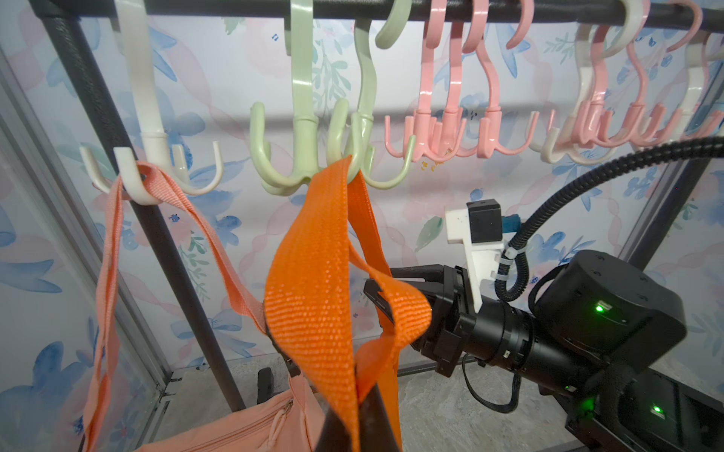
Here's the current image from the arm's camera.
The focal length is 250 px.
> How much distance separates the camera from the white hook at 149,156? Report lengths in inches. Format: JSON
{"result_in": 6.8}
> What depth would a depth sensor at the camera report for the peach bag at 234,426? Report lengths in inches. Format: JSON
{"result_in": 12.4}
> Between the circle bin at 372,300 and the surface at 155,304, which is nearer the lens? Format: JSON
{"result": null}
